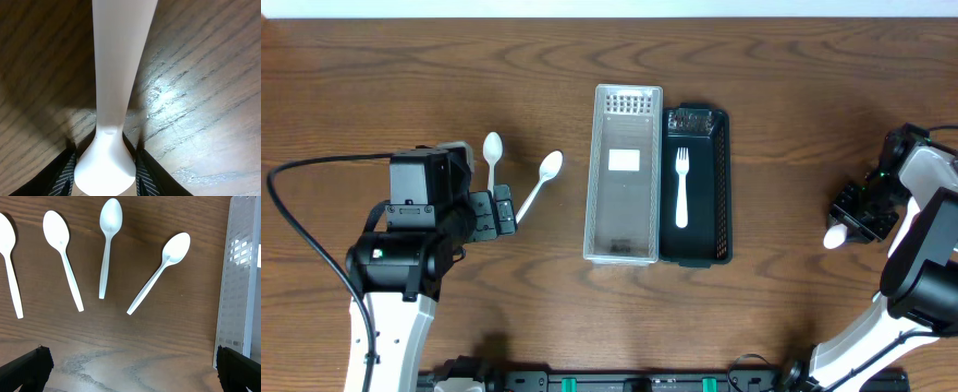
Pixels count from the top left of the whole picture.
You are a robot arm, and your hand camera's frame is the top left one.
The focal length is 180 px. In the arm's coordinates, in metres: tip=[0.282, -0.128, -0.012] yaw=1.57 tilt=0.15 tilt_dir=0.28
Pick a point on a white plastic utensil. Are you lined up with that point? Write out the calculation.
White plastic utensil: pixel (117, 60)
Where the gripper would land: (103, 162)
Offset right in the image ≈ 0.005 m
Offset up in the image ≈ 0.058 m
Image right, in the arm's axes = (cos(yaw), sin(yaw)) = (cos(1.57), sin(1.57)) = (0.001, 1.000)
Image up, in the arm's axes = (-sin(yaw), cos(yaw)) = (-1.000, 0.001)
Move = offset right × image right + offset up × image up = 0.005 × (0.001, 1.000) + 0.058 × (-1.000, 0.001) = (-0.058, 0.005) m
Goal = tip + move = (0.282, -0.128) + (-0.058, 0.005) = (0.224, -0.123) m
Distance to move = √((-0.058)² + 0.005²) = 0.058 m
Lined up (within 0.02 m)? 0.058 ≥ 0.02, so no
